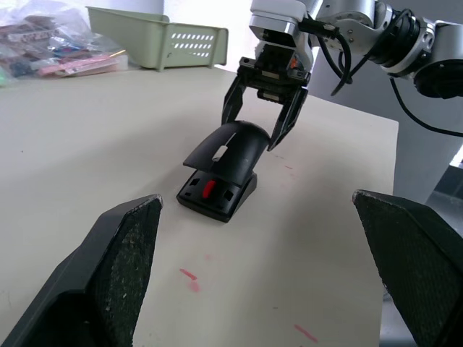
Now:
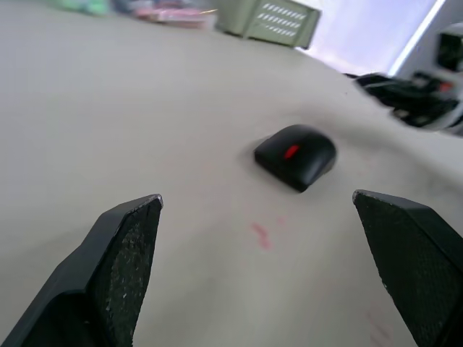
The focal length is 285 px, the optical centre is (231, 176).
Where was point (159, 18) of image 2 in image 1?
[66, 73]
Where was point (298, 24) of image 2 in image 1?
[210, 45]
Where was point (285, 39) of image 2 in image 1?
[201, 60]
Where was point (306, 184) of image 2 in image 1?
[229, 215]
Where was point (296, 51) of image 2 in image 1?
[216, 69]
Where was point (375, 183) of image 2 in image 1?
[297, 189]
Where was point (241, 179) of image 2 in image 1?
[168, 228]
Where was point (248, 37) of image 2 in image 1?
[164, 68]
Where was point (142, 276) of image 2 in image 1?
on the gripper
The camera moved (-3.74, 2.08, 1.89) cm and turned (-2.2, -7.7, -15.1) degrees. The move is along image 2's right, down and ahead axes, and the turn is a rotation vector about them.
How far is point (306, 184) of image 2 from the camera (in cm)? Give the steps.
Match in image 1: (229, 215)
Lens distortion: small
Corrected for the turn = (229, 215) rotated by (2.2, 7.7, 15.1) degrees = (258, 207)
Shift in x = 258 − 306 = -48 px
Pixels from centre = 258 − 231 = 27 px
Depth = (focal length × move right − pixels from centre × move ahead) ÷ shift = (285 × (-3.74) − 27 × 1.89) ÷ (-48) = (-1065.9 − 51.03) ÷ (-48) = -1116.93 ÷ (-48) = 23.3 cm
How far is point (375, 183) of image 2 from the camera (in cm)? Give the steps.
Match in image 1: (297, 189)
Lens distortion: small
Corrected for the turn = (297, 189) rotated by (2.2, 7.7, 15.1) degrees = (334, 201)
Shift in x = 334 − 375 = -41 px
Pixels from centre = 334 − 231 = 103 px
Depth = (focal length × move right − pixels from centre × move ahead) ÷ shift = (285 × (-3.74) − 103 × 1.89) ÷ (-41) = (-1065.9 − 194.67) ÷ (-41) = -1260.57 ÷ (-41) = 30.7 cm
